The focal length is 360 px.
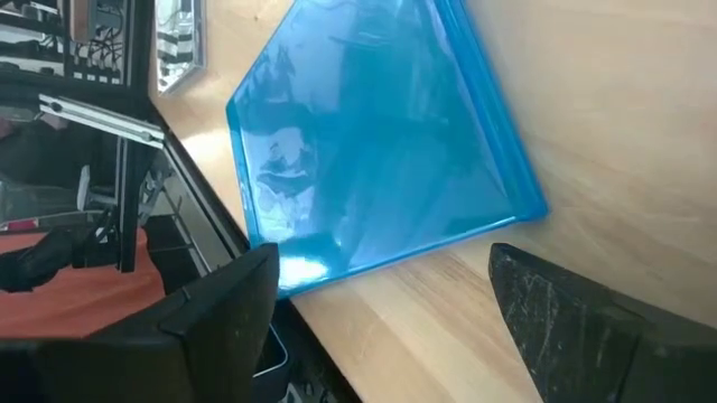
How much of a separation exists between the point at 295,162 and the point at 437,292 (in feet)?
0.338

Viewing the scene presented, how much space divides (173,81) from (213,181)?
0.441ft

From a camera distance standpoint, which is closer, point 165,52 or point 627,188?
point 627,188

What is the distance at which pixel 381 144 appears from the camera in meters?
0.146

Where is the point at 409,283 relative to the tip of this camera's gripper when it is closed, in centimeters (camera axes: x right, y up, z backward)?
(1.1, -1.5, -3.9)

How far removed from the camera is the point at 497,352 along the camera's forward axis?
12.0cm

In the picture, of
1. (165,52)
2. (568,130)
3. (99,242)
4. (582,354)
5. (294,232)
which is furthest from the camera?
(99,242)

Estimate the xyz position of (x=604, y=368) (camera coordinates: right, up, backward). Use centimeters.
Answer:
(4.7, -3.1, -6.8)

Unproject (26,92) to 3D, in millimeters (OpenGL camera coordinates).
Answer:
(-382, 127, -413)

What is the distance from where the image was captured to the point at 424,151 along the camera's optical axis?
0.130 m

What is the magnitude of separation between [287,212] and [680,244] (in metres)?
0.165

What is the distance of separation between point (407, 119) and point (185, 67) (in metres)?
0.288

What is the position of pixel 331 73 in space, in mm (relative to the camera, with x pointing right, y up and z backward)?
(-12, 60, -168)

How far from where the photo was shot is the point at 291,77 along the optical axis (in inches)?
7.61

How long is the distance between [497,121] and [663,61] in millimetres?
41

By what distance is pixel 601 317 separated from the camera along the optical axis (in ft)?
0.221

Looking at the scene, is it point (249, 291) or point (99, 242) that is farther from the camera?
point (99, 242)

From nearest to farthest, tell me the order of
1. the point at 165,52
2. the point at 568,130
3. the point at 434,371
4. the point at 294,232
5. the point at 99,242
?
1. the point at 568,130
2. the point at 434,371
3. the point at 294,232
4. the point at 165,52
5. the point at 99,242

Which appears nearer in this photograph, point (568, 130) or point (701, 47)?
point (701, 47)

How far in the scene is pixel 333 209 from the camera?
17.3cm

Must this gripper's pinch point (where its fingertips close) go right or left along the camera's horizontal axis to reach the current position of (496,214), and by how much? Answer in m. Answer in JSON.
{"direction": "right", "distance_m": 0.033}

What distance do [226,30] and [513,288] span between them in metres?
0.278

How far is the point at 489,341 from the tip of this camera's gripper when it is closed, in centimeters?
4.7

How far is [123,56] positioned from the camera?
476 mm

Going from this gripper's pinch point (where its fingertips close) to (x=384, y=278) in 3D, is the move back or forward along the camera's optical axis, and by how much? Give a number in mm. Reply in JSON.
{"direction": "forward", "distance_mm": 49}

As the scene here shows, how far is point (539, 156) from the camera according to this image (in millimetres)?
106

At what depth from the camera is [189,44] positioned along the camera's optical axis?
1.072 feet
